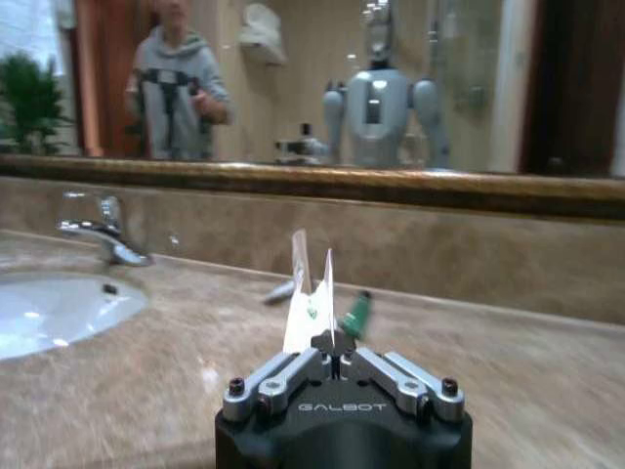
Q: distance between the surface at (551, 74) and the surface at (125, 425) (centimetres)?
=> 160.8
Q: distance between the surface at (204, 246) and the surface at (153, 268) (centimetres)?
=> 11.4
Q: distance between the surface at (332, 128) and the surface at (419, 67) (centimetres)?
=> 142.9
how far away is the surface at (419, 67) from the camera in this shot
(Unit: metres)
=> 2.482
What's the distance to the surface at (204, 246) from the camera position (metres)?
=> 0.749
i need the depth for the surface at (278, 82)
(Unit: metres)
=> 2.806
